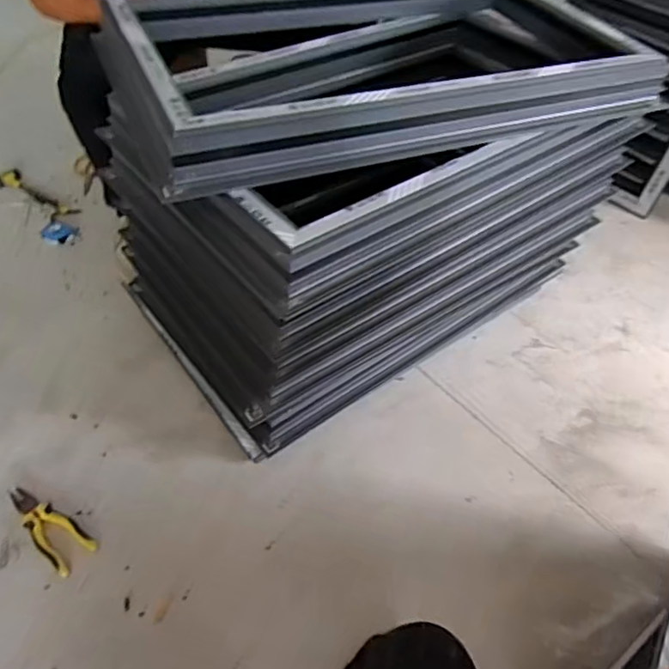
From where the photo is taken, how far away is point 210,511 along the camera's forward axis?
1.05m

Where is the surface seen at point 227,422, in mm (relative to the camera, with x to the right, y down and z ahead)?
(-204, 168, 1104)

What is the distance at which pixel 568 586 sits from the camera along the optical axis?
0.98 m

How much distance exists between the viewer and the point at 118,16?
0.93 meters

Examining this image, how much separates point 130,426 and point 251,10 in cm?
83.1

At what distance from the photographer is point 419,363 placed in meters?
1.31

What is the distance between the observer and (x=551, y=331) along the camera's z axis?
143.3 centimetres

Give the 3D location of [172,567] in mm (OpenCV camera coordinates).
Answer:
(-272, 389, 977)

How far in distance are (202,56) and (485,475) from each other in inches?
50.72

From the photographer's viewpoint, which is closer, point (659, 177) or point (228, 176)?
point (228, 176)

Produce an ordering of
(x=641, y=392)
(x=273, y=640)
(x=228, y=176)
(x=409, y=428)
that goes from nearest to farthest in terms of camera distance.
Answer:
(x=228, y=176), (x=273, y=640), (x=409, y=428), (x=641, y=392)

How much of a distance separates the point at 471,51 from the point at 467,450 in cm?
89.3

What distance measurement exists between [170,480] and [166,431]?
10.2 centimetres

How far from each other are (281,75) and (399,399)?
69.1 centimetres

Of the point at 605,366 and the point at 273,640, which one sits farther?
the point at 605,366

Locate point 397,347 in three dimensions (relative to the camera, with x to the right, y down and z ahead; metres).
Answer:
(0.125, 0.025, 1.159)

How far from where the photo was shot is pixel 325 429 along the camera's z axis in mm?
1153

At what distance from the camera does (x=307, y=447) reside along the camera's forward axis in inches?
44.49

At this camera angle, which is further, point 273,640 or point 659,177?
point 659,177

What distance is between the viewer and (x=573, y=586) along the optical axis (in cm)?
98.1

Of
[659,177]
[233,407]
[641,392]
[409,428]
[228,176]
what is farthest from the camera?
[659,177]

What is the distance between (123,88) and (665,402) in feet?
4.06

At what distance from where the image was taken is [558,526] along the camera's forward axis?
3.323 feet
